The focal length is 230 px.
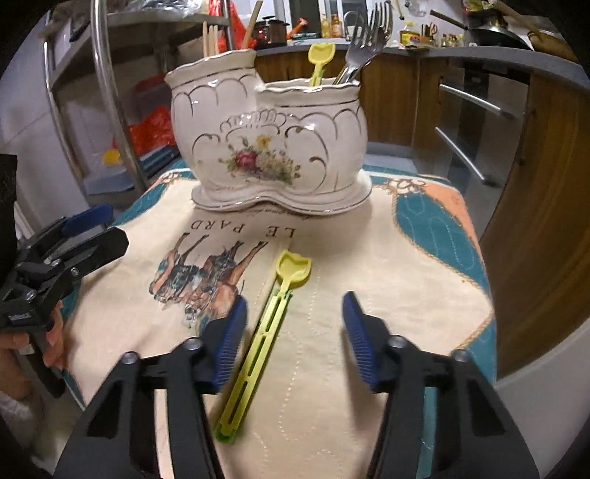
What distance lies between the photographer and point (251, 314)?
14.3 cm

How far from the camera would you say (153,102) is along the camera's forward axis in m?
0.583

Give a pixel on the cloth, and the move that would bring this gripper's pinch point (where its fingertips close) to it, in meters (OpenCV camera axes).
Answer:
(369,258), offset (0.056, -0.025, 0.040)

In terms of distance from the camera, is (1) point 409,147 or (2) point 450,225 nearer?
(2) point 450,225

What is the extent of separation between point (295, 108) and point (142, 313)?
191mm

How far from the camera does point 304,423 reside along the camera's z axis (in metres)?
0.091

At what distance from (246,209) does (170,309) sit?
4.89 inches

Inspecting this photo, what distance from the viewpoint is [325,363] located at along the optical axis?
116mm

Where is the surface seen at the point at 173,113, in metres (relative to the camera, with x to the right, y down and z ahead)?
(-0.102, -0.109, 0.148)

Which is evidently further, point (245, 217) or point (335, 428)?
point (245, 217)

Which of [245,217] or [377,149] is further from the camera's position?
[377,149]

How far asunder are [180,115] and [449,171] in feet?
3.249

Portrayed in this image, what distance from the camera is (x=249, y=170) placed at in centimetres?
18.2

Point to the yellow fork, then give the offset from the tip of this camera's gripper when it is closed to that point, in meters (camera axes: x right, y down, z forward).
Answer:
(266,332), offset (-0.019, 0.017, -0.001)

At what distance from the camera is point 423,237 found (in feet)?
0.581

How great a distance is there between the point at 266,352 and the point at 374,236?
127 millimetres

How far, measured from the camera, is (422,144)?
3.656 feet

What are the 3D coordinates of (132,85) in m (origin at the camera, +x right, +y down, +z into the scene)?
(-0.621, -0.603, 0.535)

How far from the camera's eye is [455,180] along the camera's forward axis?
2.322ft
